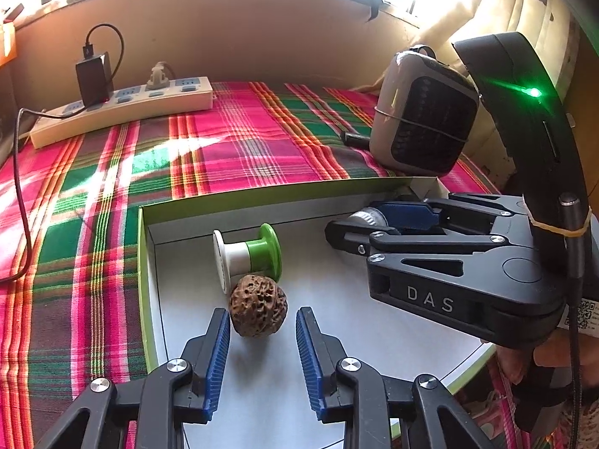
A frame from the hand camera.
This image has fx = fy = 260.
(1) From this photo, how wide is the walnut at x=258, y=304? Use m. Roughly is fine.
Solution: 0.03 m.
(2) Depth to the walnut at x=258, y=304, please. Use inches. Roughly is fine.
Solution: 5 in.
